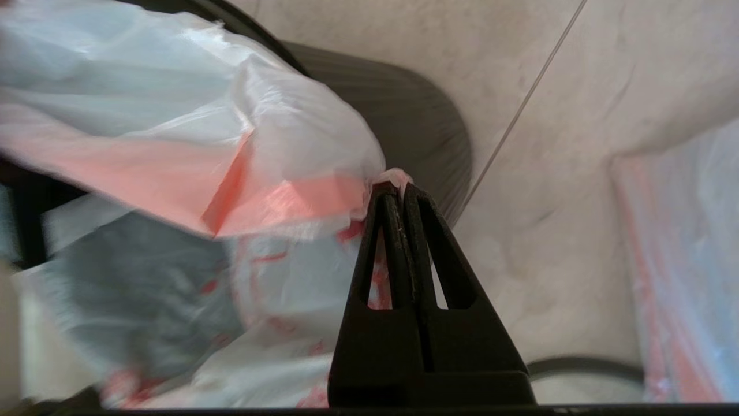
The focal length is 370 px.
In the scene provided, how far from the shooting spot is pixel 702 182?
0.288 metres

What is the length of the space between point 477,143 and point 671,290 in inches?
8.73

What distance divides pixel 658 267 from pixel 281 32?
455mm

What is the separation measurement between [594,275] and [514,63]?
0.228 m

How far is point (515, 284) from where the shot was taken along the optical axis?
414 mm

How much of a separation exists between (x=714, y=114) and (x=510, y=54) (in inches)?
6.76

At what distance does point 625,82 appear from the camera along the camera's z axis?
1.042 ft

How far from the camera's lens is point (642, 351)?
382 mm

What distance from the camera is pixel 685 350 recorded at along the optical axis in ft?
1.080

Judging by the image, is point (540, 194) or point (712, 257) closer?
point (712, 257)

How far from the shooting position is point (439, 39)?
1.114 feet

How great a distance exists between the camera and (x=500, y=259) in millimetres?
412

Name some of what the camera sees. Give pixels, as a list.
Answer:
- bin (405, 138)

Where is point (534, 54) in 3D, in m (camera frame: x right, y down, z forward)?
(0.139, -0.133, 0.315)

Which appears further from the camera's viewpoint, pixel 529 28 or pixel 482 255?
pixel 482 255

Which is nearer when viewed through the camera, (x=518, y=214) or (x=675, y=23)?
(x=675, y=23)

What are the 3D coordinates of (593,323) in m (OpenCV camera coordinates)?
(0.236, 0.120, 0.393)

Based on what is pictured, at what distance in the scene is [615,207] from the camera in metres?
0.351
